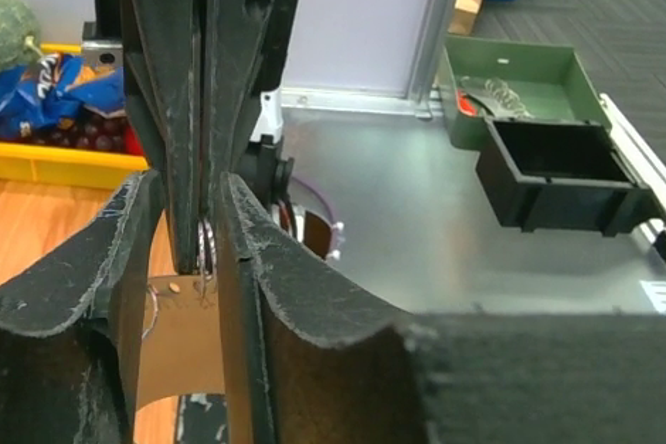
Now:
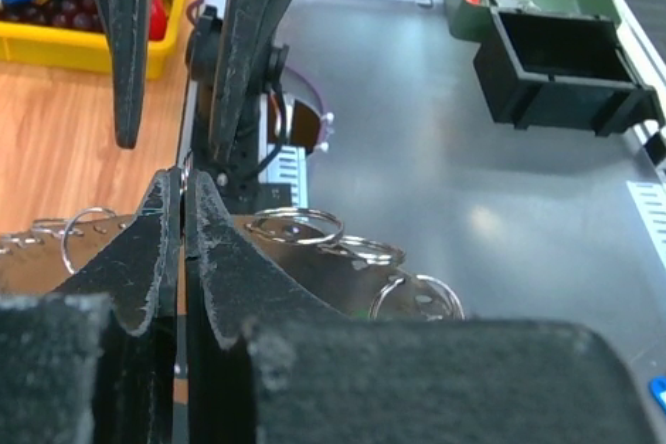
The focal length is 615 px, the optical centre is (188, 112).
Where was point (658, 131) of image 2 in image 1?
[664, 229]
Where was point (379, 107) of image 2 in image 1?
[387, 215]
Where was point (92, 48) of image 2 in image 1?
[112, 167]
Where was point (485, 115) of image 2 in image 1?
[492, 220]
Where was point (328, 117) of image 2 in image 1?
[338, 225]
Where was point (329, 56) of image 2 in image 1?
[337, 168]
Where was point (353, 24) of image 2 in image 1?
[358, 138]
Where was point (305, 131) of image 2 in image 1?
[316, 240]
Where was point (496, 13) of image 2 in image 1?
[491, 122]
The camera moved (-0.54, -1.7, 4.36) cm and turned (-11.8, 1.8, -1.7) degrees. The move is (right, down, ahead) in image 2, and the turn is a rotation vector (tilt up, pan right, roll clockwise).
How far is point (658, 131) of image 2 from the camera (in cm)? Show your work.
Match in image 1: (664, 229)
Lens distortion: too large to triangulate
Estimated depth ≈ 65.2 cm
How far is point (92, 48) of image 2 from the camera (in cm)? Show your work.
Match in image 1: (112, 167)
Lens distortion: small
With the camera's turn undone = (112, 167) rotated by (11.8, -1.8, 1.7) degrees = (92, 37)
Parallax in y = 37 - 48 = -11 px
Pixels from centre = 37 - 112 = -75 px
Depth = (focal length × move down - pixels from centre × move ahead) / parallax = (615 × (-1.7) - (-75) × 4.36) / (-11) = (-1045.5 - (-327)) / (-11) = -718.5 / (-11) = 65.3 cm
